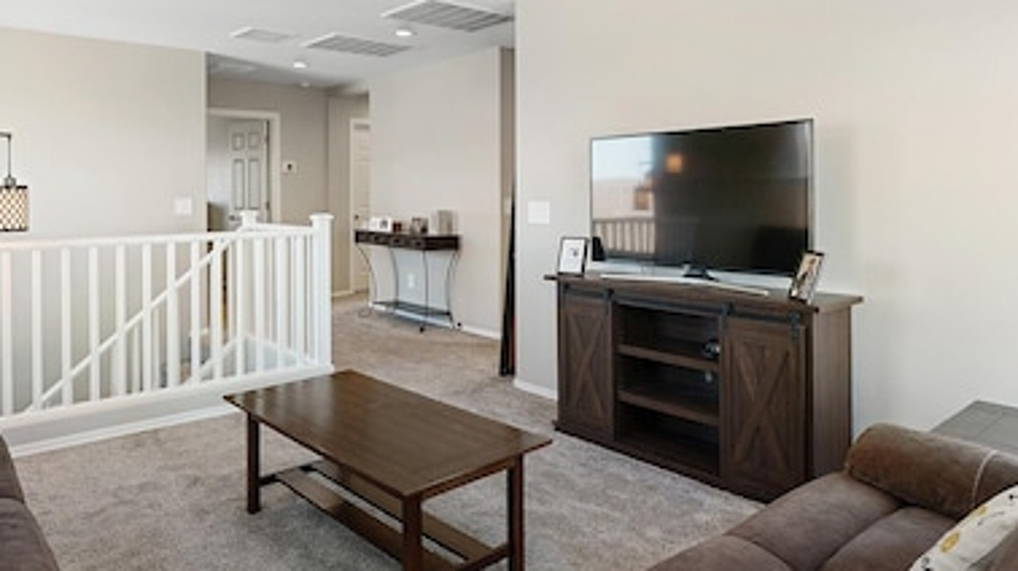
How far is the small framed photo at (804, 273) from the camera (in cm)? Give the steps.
Edge pixels: (814, 250), (799, 301)
True size: about 21.1 cm
Size in pixels = sqrt((814 - 799)^2 + (301 - 250)^2) = 53 px
Focal length: about 730 px
Depth = focal length * true size / size in pixels = 730 * 21.1 / 53 = 290.6 cm
